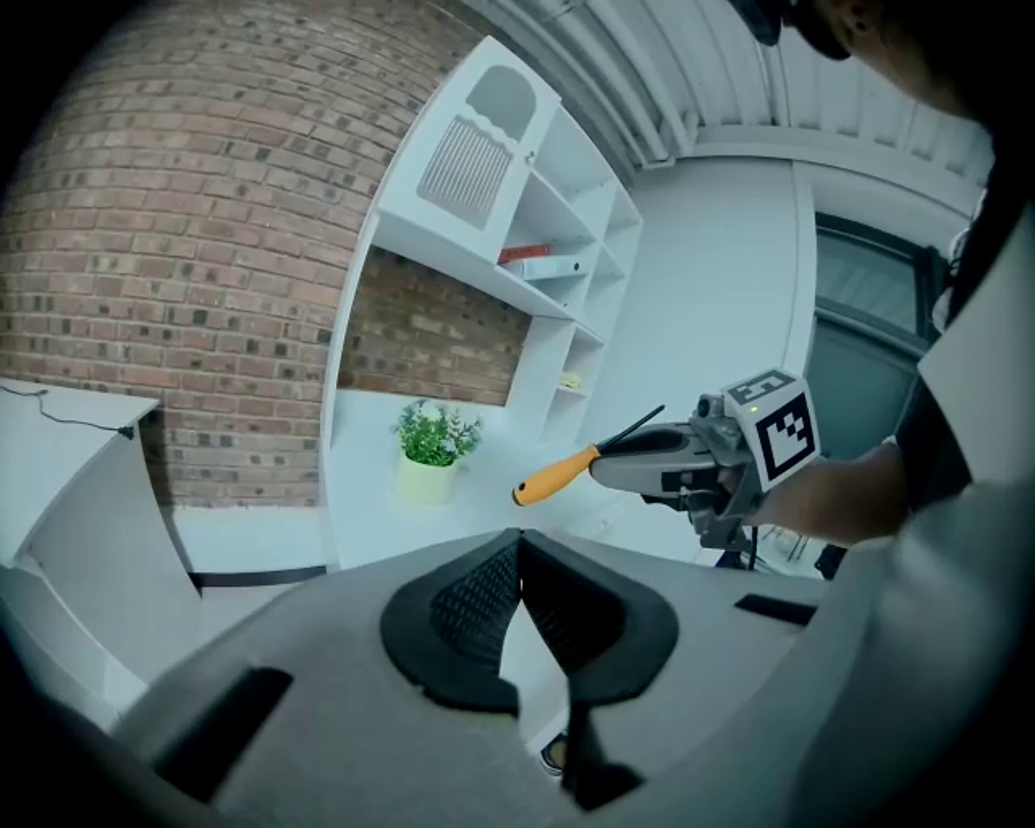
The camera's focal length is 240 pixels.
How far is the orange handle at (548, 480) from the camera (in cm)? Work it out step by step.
Actual span: about 9.0 cm
Edge pixels: (513, 499), (601, 454)
Apparent span = sqrt((601 - 513)^2 + (499 - 454)^2) = 99 px
Depth = focal length * actual span / apparent span = 240 * 9.0 / 99 = 21.8 cm
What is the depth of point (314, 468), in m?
0.691
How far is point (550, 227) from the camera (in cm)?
80.1
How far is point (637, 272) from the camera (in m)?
1.215
